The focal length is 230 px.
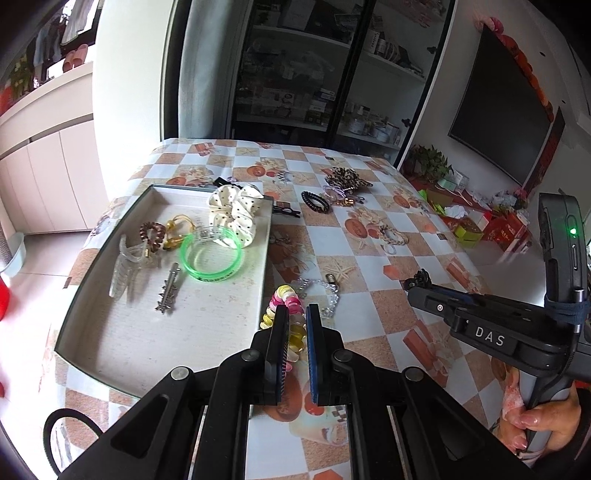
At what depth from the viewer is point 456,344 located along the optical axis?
0.841ft

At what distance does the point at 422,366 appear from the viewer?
22.8 centimetres

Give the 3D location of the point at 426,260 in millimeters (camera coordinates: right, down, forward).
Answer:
(238, 15, 375)

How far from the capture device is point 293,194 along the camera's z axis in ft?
1.404

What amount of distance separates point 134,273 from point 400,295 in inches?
14.12

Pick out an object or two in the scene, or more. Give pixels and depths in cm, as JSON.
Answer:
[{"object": "shallow grey rectangular tray", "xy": [111, 332], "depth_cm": 17.0}]

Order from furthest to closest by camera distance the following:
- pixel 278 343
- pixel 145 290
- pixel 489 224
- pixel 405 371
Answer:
pixel 489 224 > pixel 145 290 > pixel 278 343 > pixel 405 371

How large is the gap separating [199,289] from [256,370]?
0.612ft

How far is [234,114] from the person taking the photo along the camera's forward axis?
0.833m

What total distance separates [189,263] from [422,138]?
67.22 inches

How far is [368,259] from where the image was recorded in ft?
1.129

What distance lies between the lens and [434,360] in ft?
0.772

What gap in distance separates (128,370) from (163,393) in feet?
0.563

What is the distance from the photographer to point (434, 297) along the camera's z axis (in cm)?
16.0

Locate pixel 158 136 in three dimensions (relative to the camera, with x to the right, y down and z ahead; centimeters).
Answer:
(-42.7, -35.3, 53.6)

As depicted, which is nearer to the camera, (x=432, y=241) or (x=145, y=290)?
(x=145, y=290)

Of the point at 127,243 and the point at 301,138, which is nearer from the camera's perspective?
the point at 127,243

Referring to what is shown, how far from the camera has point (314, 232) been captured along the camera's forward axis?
0.361 m
